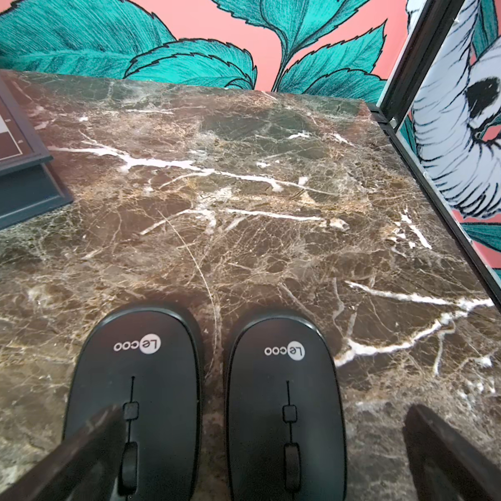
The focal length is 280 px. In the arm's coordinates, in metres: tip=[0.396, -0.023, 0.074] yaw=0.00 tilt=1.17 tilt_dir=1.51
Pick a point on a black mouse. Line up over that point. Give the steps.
Black mouse: at (284, 418)
Spot straight below the gripper: (254, 436)
Gap right in the image ≈ 0.012 m
Gap up in the image ≈ 0.006 m
Image right, in the arm's axes = (cos(yaw), sin(yaw)) = (cos(0.00), sin(0.00)) = (1.000, 0.000)
Image up, in the arm's axes = (-sin(yaw), cos(yaw)) = (0.000, 1.000)
Move = gap right * image right + gap up * image up = 0.012 * (1.000, 0.000) + 0.006 * (0.000, 1.000) = (0.012, 0.006) m
Target = tip + move = (0.396, -0.023) + (0.012, 0.006) = (0.408, -0.017) m
Length of the move = sqrt(0.012^2 + 0.006^2) = 0.013 m
Lined up before the move (within 0.02 m)? 0.013 < 0.02, so yes
